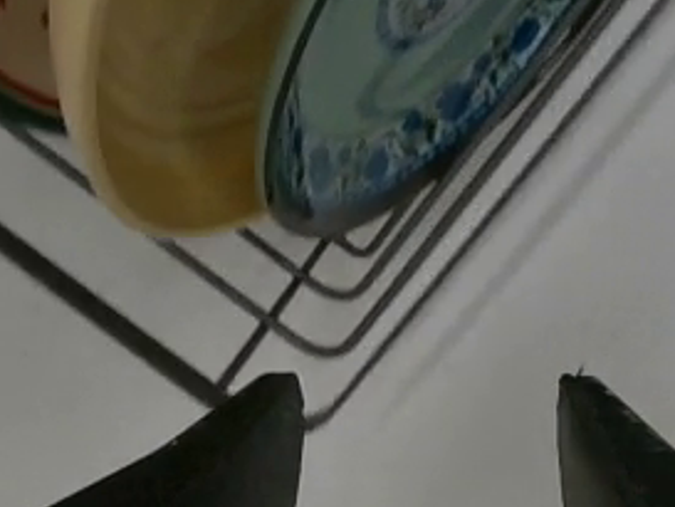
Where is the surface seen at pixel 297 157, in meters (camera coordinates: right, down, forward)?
(-0.008, -0.020, 0.211)

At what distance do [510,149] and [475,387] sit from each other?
0.287ft

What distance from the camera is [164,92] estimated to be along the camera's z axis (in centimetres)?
17.3

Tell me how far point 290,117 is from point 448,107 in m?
0.090

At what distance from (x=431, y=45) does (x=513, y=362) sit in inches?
5.43

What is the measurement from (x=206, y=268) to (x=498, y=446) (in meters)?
0.126

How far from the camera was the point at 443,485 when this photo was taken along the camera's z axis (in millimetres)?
361

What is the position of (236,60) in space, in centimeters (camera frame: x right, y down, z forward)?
(-1.8, -3.4, 17.9)

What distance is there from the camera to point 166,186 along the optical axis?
191 millimetres

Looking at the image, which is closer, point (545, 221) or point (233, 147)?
point (233, 147)

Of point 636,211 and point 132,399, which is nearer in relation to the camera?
point 636,211

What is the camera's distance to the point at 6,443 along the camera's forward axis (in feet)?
1.353

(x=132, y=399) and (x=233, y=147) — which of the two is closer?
(x=233, y=147)

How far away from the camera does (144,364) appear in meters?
0.384

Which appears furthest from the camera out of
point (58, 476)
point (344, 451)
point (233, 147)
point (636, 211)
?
point (58, 476)

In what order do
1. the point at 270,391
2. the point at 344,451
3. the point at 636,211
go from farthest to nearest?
the point at 344,451
the point at 636,211
the point at 270,391

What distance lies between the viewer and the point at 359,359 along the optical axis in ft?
1.172

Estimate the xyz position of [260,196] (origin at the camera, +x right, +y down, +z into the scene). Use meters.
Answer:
(-0.015, -0.011, 0.202)

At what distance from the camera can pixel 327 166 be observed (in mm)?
234

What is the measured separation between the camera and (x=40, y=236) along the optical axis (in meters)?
0.381

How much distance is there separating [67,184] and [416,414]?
15.4cm

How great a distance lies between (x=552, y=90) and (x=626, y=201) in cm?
4.4

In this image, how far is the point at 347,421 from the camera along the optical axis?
36.5 cm
